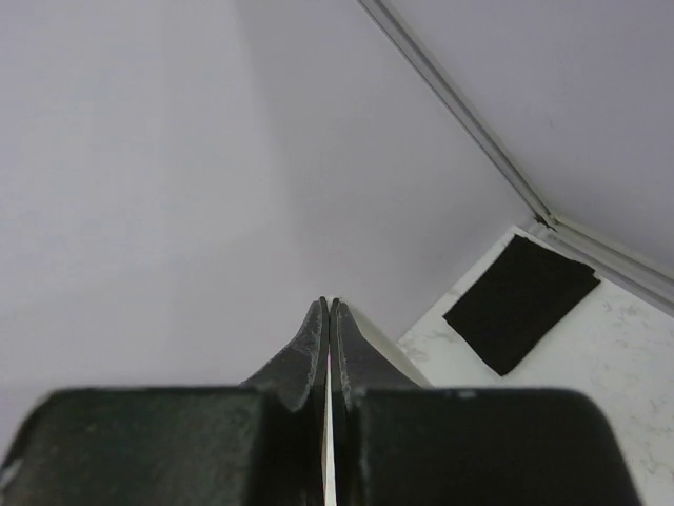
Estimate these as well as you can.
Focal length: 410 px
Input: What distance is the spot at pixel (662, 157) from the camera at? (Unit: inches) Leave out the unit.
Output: 16.6
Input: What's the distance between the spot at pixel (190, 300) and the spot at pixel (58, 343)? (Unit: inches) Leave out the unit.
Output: 10.1
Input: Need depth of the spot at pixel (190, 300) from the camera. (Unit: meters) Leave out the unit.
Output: 0.796
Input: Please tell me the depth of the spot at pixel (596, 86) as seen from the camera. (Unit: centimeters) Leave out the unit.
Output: 41.5
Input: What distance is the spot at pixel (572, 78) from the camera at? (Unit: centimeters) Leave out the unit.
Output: 43.4
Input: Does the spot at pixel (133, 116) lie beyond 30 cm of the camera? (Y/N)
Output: Y
